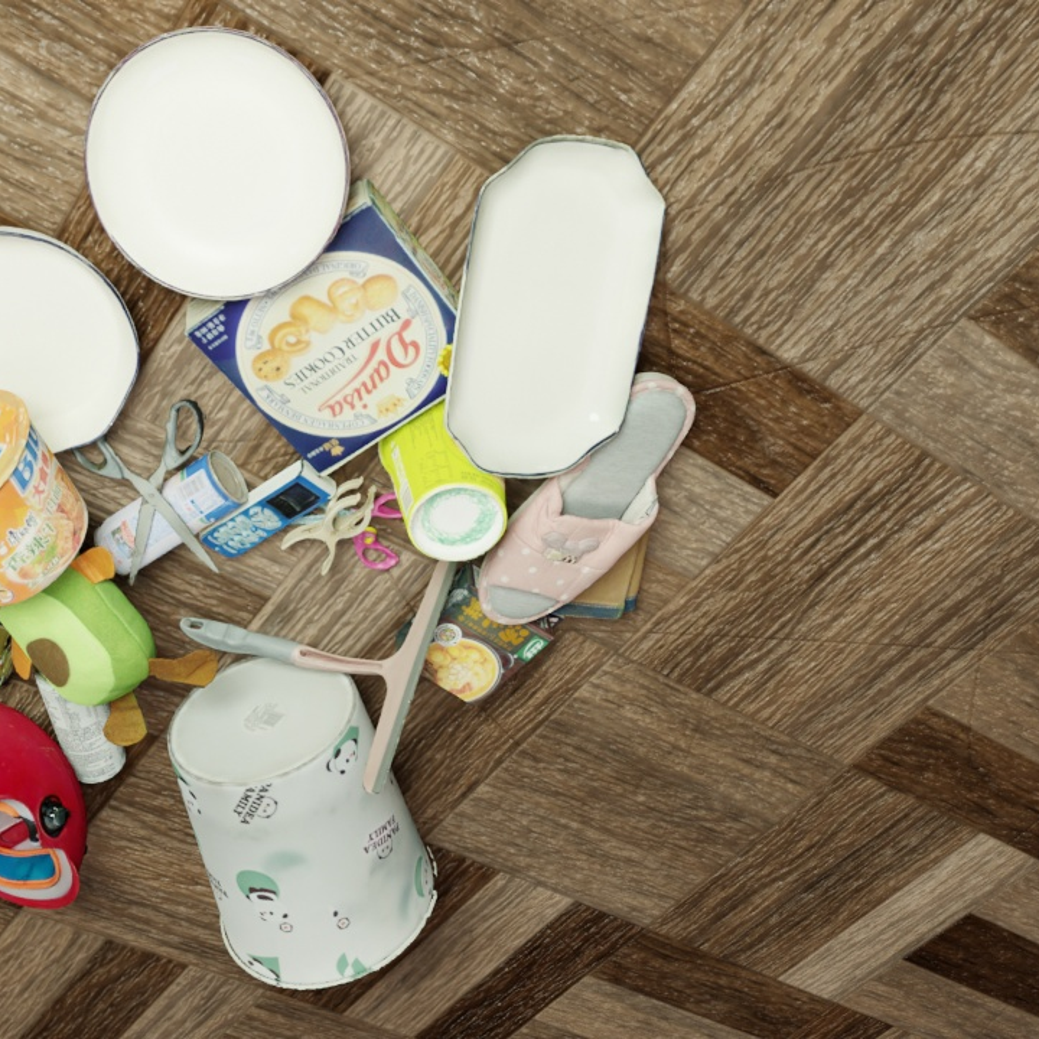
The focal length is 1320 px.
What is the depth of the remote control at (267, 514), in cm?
116.4
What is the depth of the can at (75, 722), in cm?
129.3
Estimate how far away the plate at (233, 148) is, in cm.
95.5
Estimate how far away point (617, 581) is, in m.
1.210
